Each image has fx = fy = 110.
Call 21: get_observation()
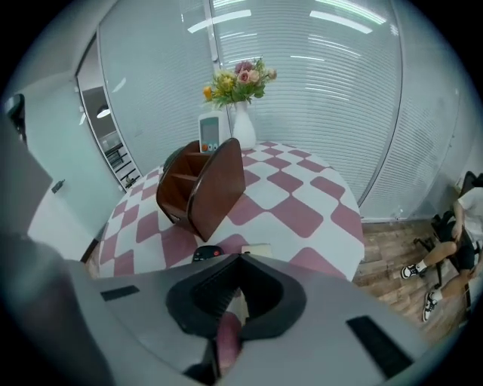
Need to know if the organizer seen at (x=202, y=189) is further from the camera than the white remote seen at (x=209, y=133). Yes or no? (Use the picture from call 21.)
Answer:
No.
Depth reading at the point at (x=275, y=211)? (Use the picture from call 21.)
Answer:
It's about 210 millimeters away.
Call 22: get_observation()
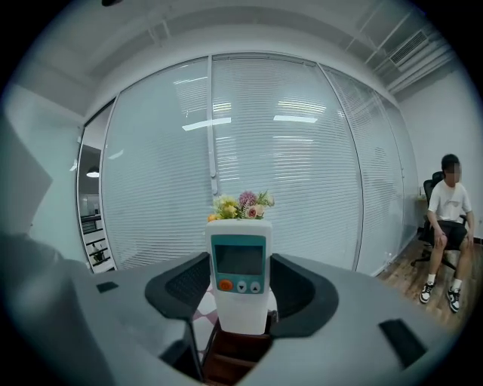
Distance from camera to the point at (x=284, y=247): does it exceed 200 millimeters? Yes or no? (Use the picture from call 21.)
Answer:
No.
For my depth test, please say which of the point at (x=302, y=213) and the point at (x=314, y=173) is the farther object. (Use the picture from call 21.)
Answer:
The point at (x=314, y=173) is the more distant one.
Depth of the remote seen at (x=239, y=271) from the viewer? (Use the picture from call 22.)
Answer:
It's roughly 95 millimeters from the lens.
